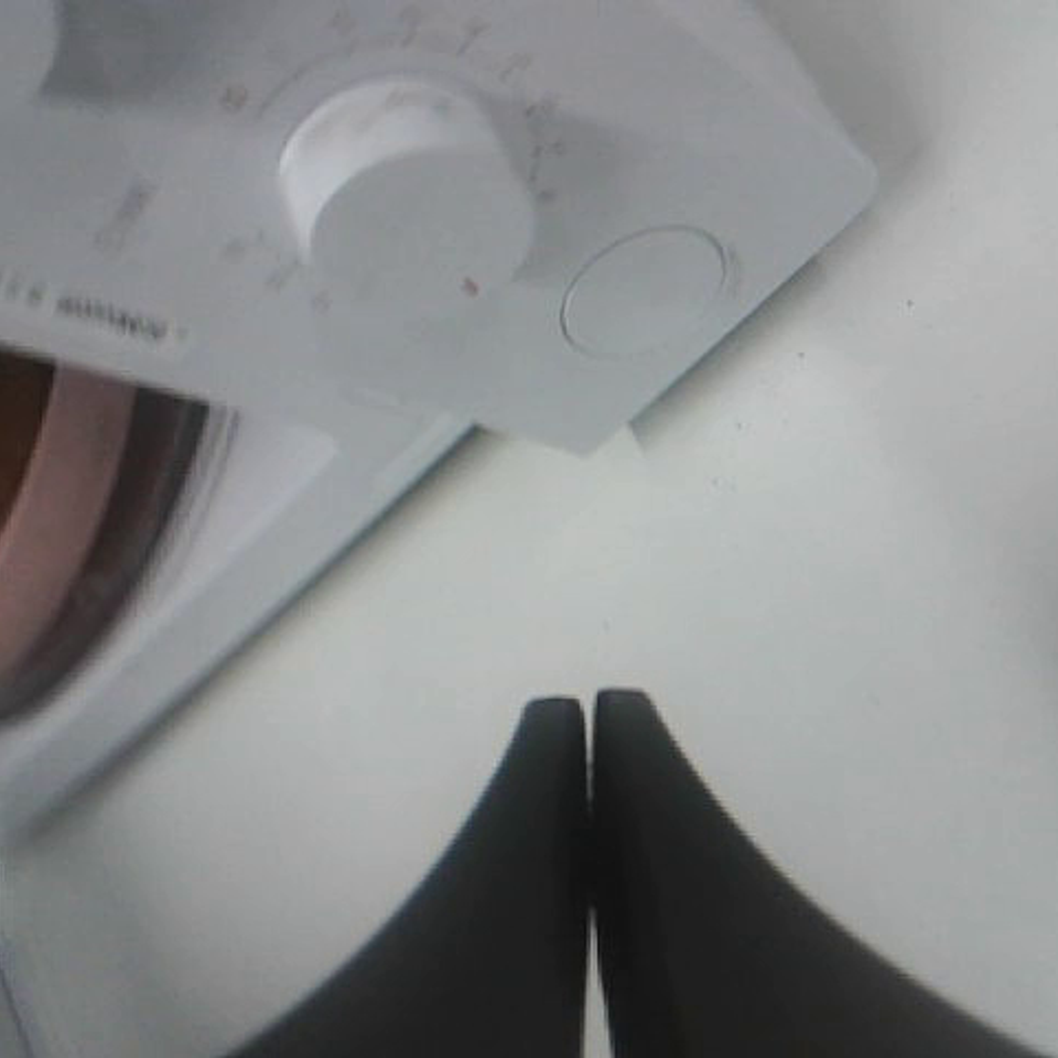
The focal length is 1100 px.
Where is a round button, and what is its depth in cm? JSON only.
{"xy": [649, 294], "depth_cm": 22.4}
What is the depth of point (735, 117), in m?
0.195
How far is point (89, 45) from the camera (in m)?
0.146
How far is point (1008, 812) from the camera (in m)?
0.196
